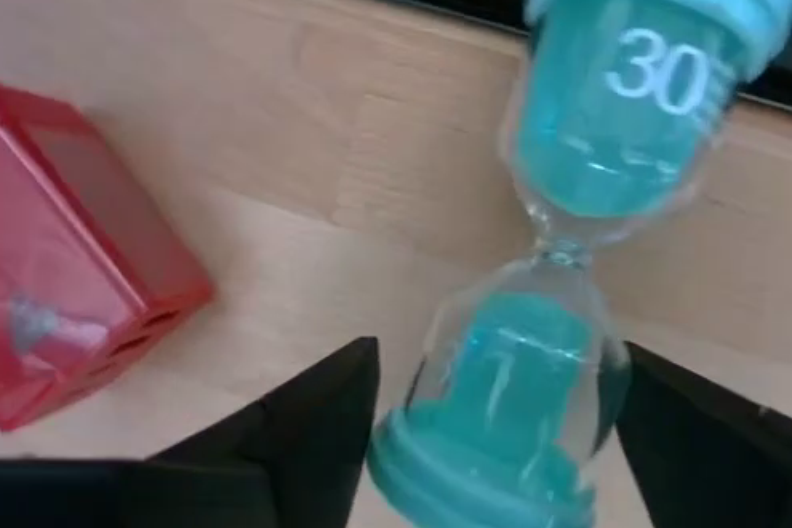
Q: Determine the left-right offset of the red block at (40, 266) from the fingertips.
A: 3.4 inches to the left.
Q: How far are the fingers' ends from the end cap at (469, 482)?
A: 1.2 inches.
